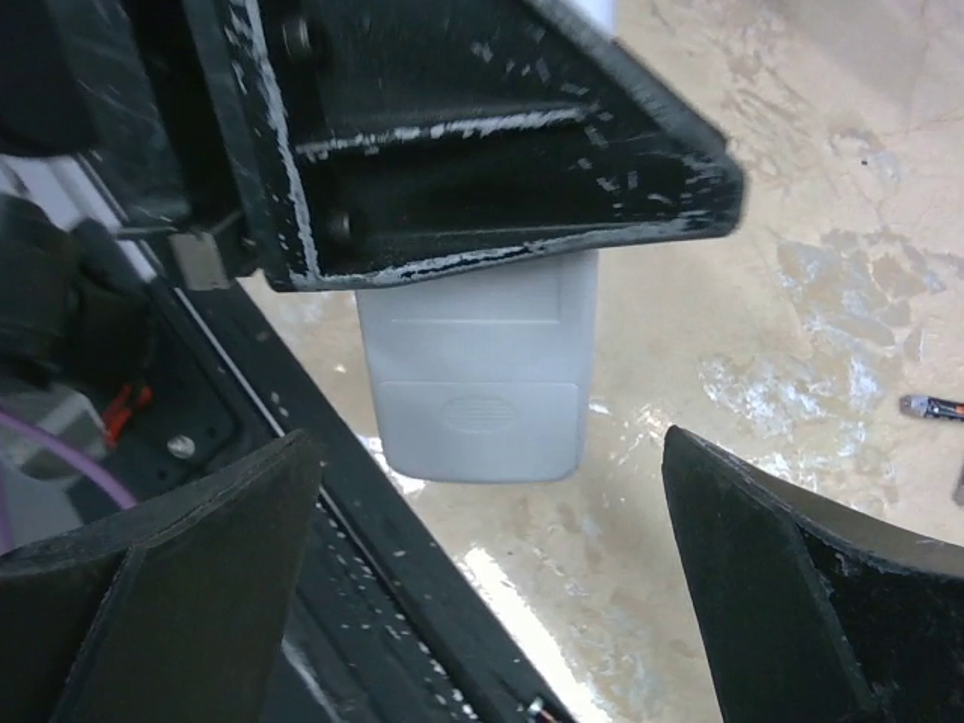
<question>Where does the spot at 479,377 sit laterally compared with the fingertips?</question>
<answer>Left: 0.2 cm.</answer>
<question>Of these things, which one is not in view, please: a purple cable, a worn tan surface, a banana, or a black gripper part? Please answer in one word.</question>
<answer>Banana</answer>
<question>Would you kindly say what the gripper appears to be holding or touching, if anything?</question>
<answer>The black gripper part overlaps a pale grey plastic object with rounded corners, but it isn't clear whether it is gripping it.</answer>
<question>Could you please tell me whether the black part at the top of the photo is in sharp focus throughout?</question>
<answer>No, parts of it look blurry, especially toward the upper left.</answer>
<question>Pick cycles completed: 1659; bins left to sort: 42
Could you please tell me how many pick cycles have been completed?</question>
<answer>1659 pick cycles</answer>
